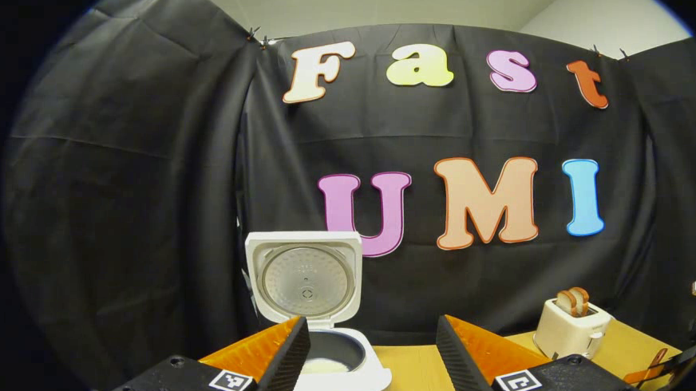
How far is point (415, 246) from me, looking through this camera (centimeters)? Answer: 77.1
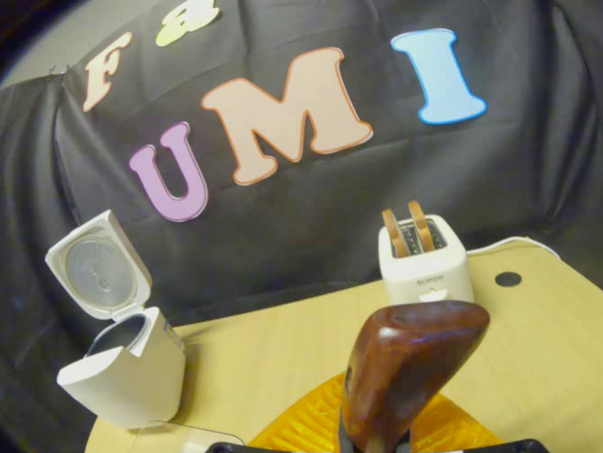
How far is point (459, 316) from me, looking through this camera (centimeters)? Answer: 6.1
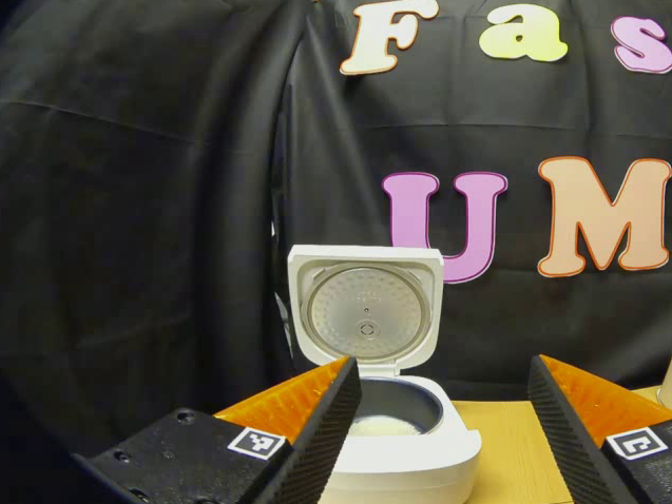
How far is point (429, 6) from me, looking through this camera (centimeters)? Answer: 73.1
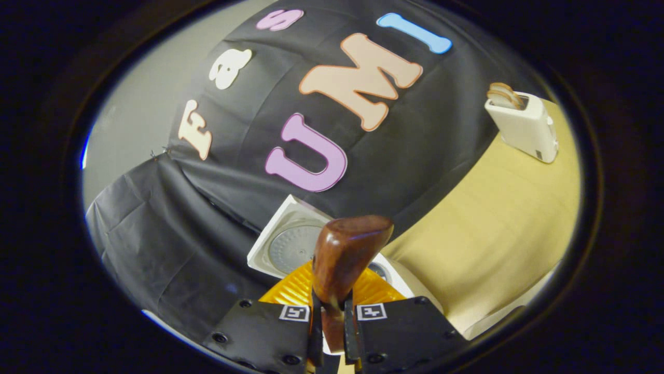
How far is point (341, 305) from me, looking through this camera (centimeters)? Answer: 8.1
